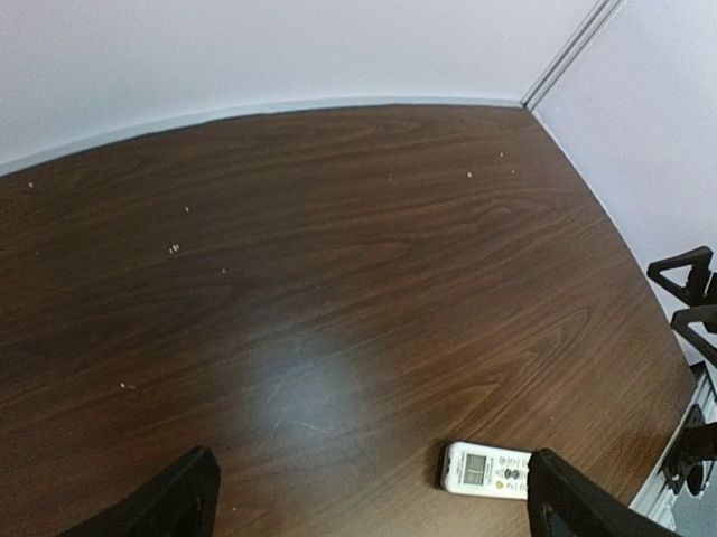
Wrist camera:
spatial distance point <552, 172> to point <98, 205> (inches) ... 28.3
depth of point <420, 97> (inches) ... 23.5
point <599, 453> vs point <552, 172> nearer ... point <599, 453>
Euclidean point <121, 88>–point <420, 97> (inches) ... 18.4
